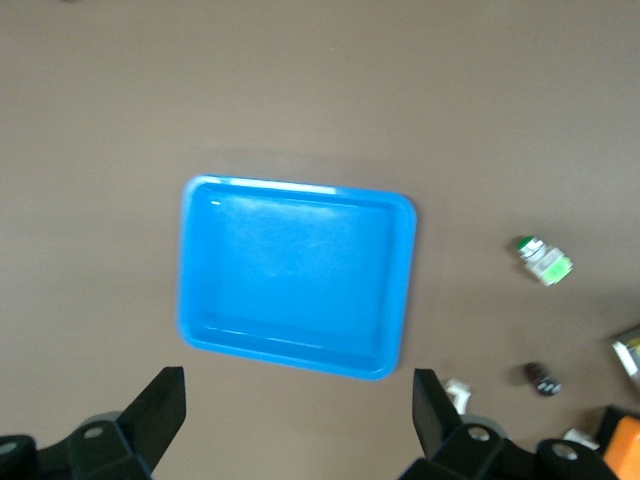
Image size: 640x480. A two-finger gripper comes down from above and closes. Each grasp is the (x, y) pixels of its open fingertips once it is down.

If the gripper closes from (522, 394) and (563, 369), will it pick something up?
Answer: Yes

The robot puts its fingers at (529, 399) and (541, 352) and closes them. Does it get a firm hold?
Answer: Yes

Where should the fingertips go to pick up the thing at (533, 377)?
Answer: [[522, 386], [554, 366]]

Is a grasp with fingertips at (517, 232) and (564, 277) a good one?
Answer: Yes

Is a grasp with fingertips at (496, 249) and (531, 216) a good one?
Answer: No

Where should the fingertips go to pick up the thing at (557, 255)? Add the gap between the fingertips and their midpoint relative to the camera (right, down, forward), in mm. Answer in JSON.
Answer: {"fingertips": [[520, 273], [556, 241]], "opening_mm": 61, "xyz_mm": [282, 17, 504]}

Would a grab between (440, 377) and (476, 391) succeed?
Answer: Yes

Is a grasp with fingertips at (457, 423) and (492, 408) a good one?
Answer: No

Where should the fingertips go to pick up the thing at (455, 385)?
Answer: [[448, 394], [474, 383]]

